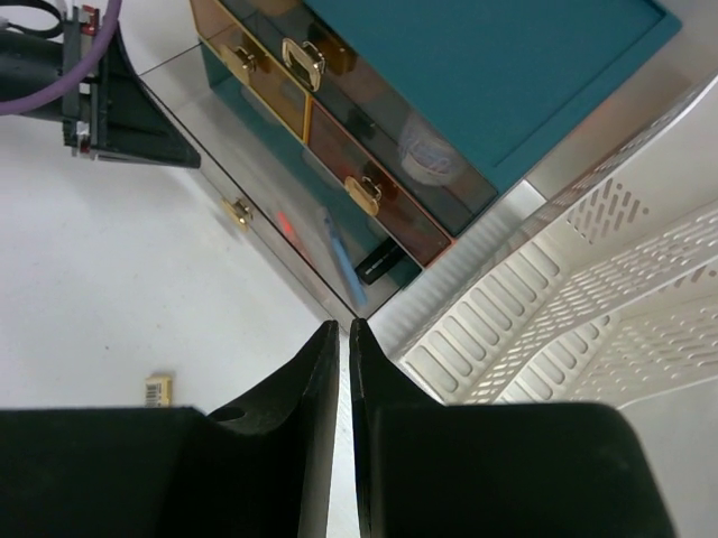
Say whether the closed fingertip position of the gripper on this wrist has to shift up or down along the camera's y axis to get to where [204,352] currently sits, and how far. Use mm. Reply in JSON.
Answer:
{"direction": "down", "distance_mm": 59}

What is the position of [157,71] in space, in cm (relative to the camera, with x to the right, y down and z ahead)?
(-23.7, -23.4, 51.1)

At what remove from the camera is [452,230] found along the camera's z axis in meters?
0.326

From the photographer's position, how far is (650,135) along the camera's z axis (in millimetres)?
286

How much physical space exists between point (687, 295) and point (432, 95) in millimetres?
332

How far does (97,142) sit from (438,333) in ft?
1.150

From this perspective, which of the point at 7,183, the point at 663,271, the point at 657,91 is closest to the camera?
the point at 663,271

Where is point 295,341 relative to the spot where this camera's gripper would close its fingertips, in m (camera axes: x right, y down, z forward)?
(-0.061, 0.050, 0.297)

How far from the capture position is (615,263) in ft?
1.408

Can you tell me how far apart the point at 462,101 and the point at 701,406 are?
32.6 centimetres

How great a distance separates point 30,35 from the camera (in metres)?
0.302

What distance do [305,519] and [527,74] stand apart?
308 mm

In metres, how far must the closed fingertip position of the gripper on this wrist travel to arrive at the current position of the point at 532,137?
0.201

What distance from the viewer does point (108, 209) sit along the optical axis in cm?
45.4

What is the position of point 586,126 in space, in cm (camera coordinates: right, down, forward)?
(22.0, -14.3, 43.0)

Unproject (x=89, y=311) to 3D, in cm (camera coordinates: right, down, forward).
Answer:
(-26.1, 3.7, 42.1)

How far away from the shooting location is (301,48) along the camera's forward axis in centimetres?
30.3

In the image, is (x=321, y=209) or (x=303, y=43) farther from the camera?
(x=321, y=209)

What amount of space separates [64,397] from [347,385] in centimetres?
41.5

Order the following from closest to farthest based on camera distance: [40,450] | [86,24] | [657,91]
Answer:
[40,450] < [86,24] < [657,91]

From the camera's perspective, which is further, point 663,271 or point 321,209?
point 321,209

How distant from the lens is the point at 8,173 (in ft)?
1.467

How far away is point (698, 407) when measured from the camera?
37.0 centimetres

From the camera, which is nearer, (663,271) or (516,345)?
(663,271)

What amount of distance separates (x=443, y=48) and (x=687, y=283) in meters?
0.324

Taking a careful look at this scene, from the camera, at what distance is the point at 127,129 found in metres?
0.334

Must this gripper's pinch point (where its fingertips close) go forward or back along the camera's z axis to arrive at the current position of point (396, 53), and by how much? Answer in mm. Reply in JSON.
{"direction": "forward", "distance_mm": 132}
